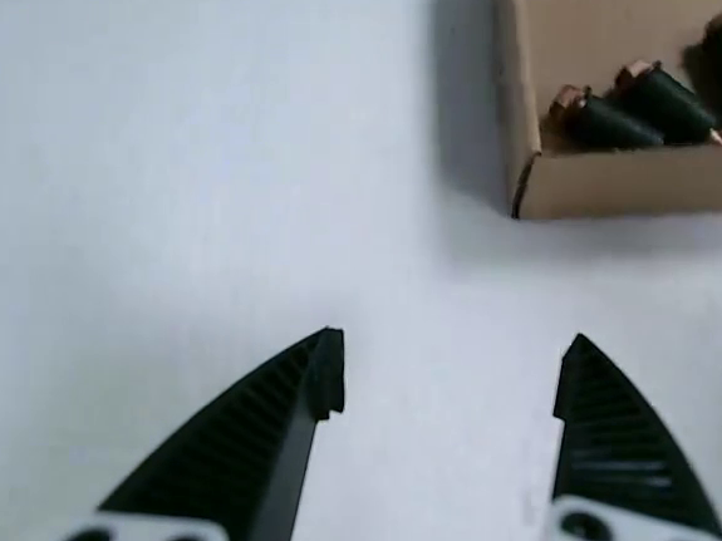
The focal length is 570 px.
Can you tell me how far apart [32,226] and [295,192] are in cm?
13.1

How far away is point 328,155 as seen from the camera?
0.27 meters

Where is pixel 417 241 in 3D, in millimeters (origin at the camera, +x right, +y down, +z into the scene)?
(24, -12, 243)

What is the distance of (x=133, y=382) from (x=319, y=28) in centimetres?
19.6

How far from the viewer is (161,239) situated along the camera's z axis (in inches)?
10.38

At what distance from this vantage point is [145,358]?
0.24 meters

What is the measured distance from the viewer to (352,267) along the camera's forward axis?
0.796ft

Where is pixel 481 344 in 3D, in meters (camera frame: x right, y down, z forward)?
(0.047, 0.029, 0.222)

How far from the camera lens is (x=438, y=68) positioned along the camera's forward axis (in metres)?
0.28

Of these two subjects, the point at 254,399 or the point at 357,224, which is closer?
the point at 254,399

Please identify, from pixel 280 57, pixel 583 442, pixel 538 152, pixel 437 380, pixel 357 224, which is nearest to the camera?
pixel 583 442

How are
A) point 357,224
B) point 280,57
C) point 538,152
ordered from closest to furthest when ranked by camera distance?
point 538,152 < point 357,224 < point 280,57

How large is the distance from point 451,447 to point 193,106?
0.21m

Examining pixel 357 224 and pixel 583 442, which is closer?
pixel 583 442

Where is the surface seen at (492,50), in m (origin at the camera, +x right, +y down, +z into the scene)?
(0.064, -0.106, 0.273)

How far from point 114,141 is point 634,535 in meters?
0.29

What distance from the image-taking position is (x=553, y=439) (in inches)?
8.10

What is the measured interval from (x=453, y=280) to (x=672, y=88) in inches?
4.64

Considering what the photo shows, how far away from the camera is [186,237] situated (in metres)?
0.26

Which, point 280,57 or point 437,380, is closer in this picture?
point 437,380

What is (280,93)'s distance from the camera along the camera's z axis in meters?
0.28

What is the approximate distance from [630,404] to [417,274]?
0.14 meters

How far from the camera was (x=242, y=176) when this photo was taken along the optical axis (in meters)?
0.27
